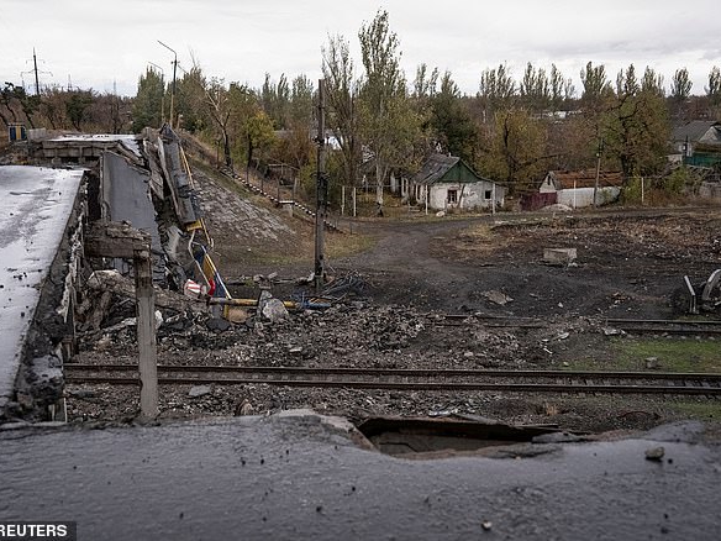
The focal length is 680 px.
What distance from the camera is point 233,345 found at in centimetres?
1287

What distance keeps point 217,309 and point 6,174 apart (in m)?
4.84

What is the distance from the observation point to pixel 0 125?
39810 millimetres

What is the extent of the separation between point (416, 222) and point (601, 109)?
1829cm

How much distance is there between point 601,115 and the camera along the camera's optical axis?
4376 cm

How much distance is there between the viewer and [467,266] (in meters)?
23.0

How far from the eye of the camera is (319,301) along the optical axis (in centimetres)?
1693

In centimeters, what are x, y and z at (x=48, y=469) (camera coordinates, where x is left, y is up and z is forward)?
(160, -102, 352)

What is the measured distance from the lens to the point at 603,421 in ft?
31.9

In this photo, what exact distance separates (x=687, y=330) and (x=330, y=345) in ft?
25.5

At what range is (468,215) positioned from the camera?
38238 mm

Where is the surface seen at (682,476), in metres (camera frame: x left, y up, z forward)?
(-1.63, -1.04, 3.46)

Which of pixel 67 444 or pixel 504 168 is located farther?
pixel 504 168

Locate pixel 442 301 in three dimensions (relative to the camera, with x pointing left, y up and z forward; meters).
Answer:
(-2.14, -0.82, 17.75)

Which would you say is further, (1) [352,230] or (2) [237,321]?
(1) [352,230]

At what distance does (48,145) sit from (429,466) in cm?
1760

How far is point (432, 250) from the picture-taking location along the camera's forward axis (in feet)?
87.8

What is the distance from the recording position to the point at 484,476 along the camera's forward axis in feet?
11.4

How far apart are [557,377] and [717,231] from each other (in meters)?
20.5

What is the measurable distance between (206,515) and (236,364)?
8.86 m

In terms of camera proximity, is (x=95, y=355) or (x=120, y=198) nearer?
(x=95, y=355)

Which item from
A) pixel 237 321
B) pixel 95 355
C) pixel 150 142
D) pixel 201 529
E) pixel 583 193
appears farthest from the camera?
pixel 583 193

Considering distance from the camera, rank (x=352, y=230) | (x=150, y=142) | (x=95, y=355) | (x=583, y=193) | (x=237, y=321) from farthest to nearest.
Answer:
(x=583, y=193)
(x=352, y=230)
(x=150, y=142)
(x=237, y=321)
(x=95, y=355)
